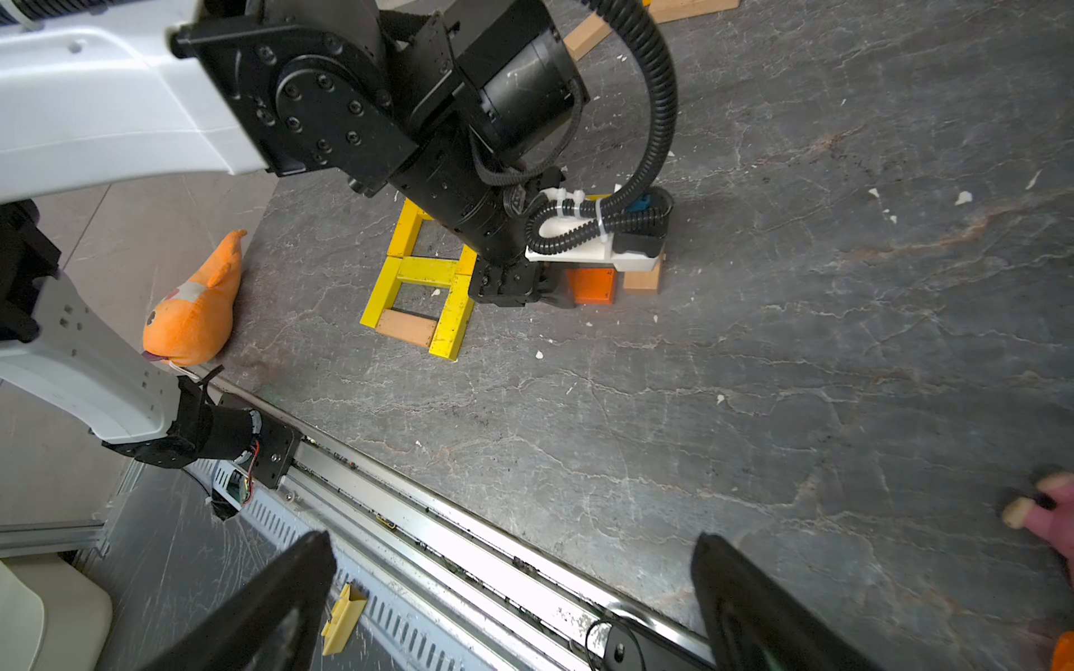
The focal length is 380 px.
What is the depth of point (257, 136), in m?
0.163
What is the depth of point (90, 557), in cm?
61.3
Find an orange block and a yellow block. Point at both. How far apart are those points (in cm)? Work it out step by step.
Orange block: at (594, 283), depth ≈ 35.0 cm
Yellow block: at (453, 322), depth ≈ 41.0 cm
Difference in the image plane ≈ 14.6 cm
Depth difference = 41.0 − 35.0 = 6.0 cm
Total distance = √(difference in the image plane² + depth difference²) = √(14.6² + 6.0²) = 15.8 cm
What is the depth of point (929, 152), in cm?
27.9
